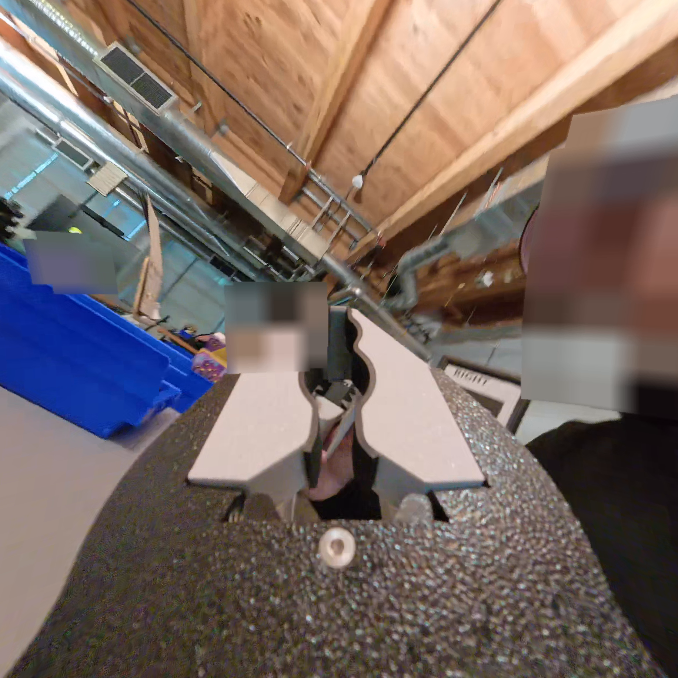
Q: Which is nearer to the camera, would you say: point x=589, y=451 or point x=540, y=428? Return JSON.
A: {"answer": "point x=589, y=451"}
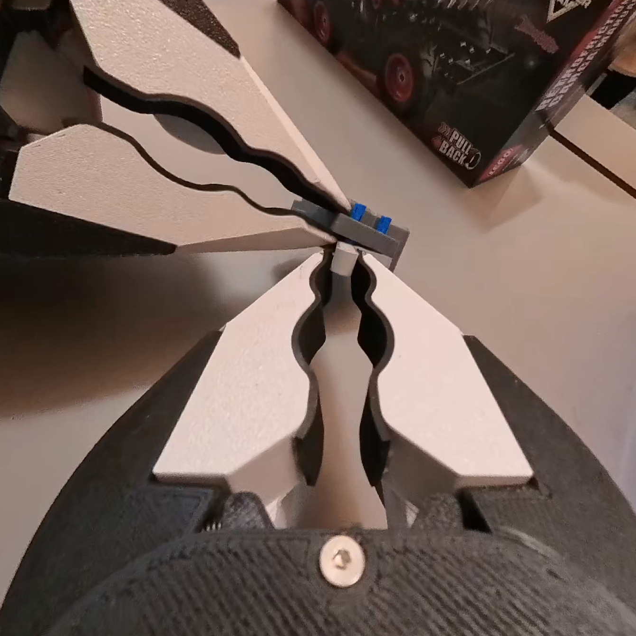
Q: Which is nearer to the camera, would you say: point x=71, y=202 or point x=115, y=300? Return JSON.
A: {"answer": "point x=71, y=202"}
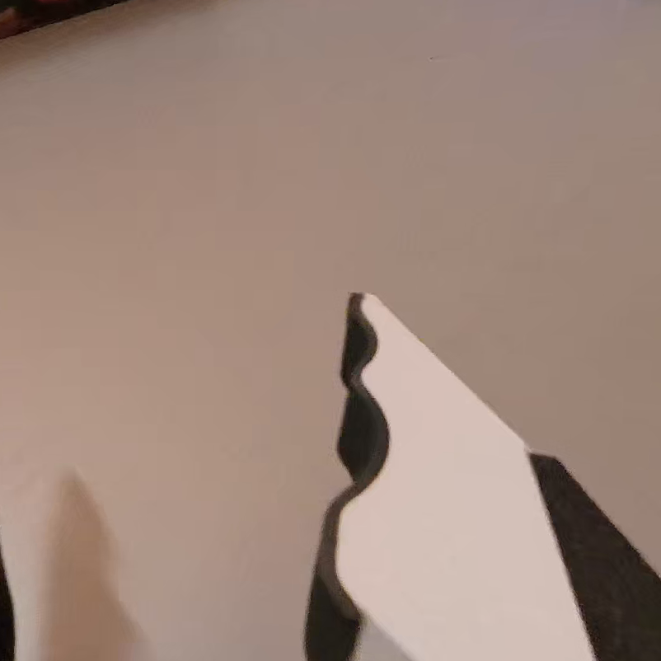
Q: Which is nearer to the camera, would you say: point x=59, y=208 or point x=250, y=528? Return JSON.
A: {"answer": "point x=250, y=528"}
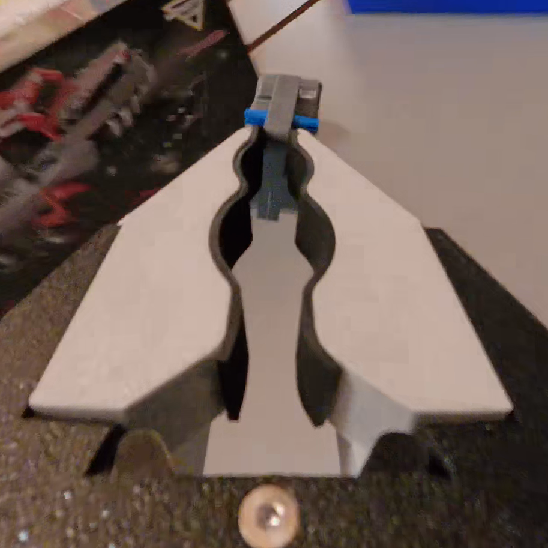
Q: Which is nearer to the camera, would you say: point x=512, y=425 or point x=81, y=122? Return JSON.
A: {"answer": "point x=512, y=425"}
